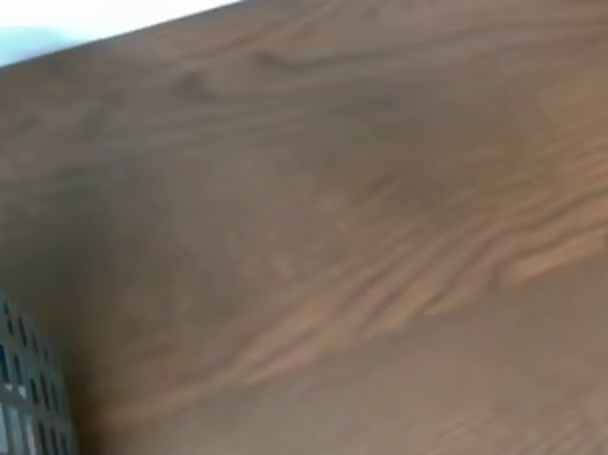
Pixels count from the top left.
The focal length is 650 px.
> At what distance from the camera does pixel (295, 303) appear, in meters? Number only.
0.525
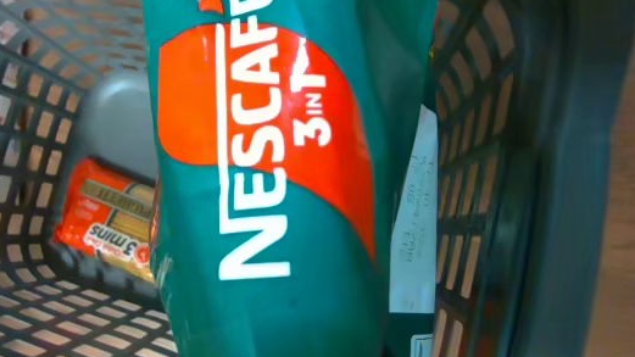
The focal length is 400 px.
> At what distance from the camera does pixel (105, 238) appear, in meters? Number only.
0.372
